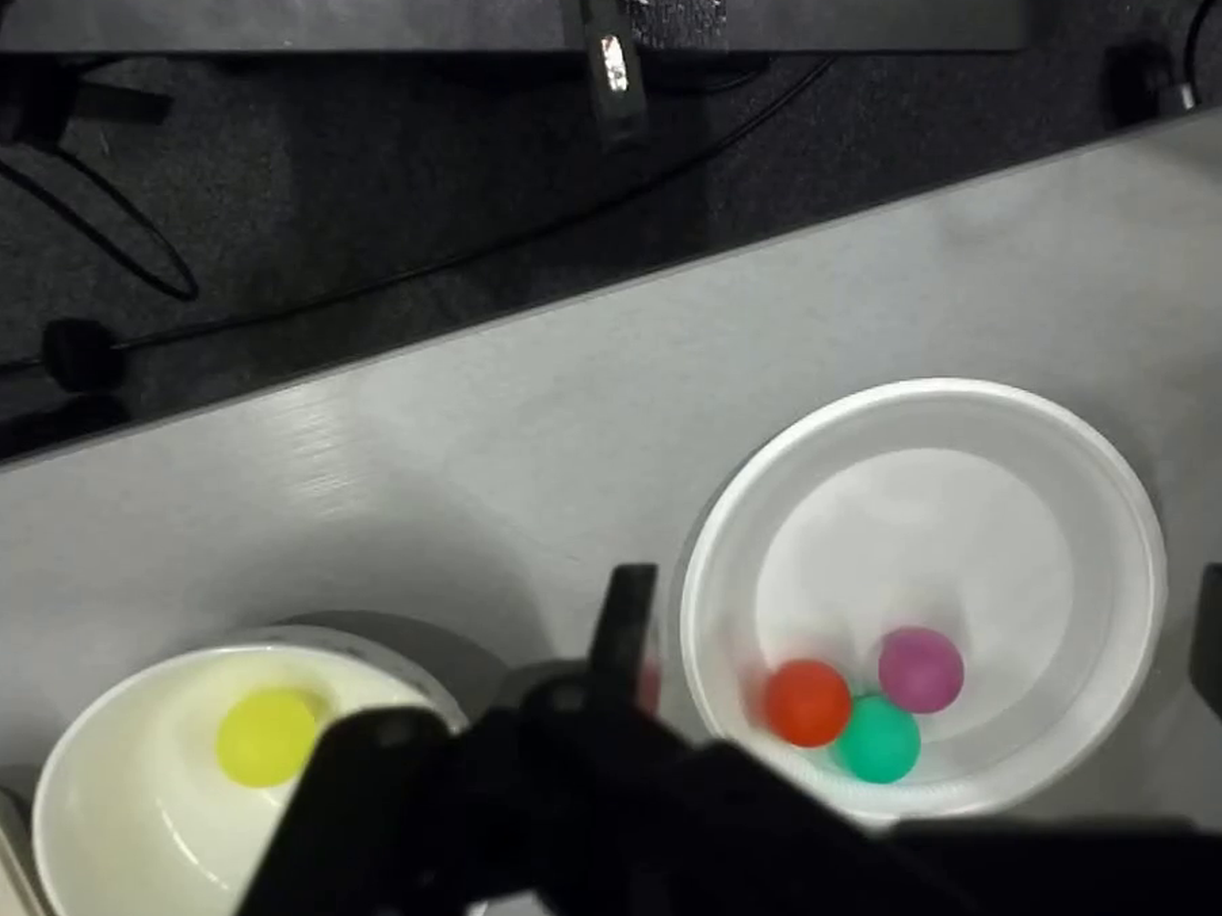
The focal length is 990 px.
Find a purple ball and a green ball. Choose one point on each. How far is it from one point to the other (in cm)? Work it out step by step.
Purple ball: pixel (923, 671), depth ≈ 44.8 cm
Green ball: pixel (879, 739), depth ≈ 45.1 cm
Difference in the image plane ≈ 3.7 cm
Depth difference = 45.1 - 44.8 = 0.3 cm
Total distance = √(difference in the image plane² + depth difference²) = √(3.7² + 0.3²) = 3.7 cm
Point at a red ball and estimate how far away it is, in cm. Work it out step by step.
Location: (808, 701)
Opposite edges: (759, 703), (852, 703)
Size in pixels = 852 - 759 = 93 px
Actual size ≈ 4.3 cm
Depth = focal length · actual size / size in pixels = 990 · 4.3 / 93 = 45.8 cm
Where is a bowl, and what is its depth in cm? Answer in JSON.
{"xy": [132, 835], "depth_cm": 42.2}
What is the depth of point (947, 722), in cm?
48.9
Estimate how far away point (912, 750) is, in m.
0.455
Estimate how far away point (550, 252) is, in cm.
122.5
